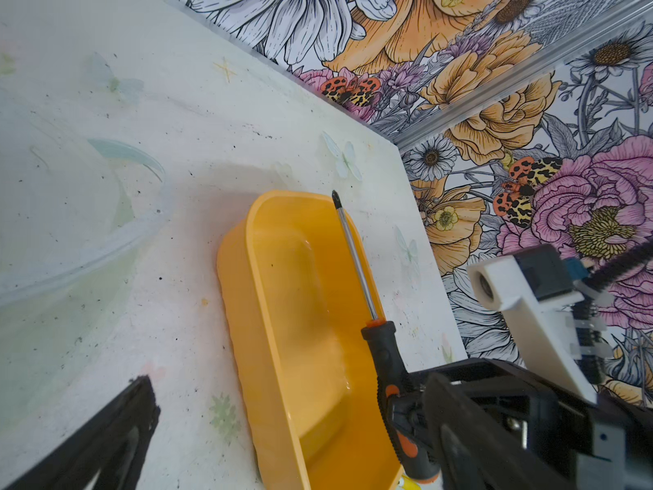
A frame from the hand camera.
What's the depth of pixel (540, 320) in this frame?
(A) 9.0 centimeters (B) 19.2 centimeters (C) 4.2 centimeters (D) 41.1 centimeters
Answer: (B) 19.2 centimeters
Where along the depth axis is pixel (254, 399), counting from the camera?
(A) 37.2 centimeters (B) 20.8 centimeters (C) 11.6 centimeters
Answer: (B) 20.8 centimeters
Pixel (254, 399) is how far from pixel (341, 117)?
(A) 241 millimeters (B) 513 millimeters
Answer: (B) 513 millimeters
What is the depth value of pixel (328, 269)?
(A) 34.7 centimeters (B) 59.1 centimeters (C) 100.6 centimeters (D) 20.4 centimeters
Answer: (A) 34.7 centimeters
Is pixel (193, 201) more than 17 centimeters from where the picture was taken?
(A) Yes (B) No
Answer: (A) Yes
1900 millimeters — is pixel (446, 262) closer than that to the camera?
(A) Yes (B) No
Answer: (A) Yes
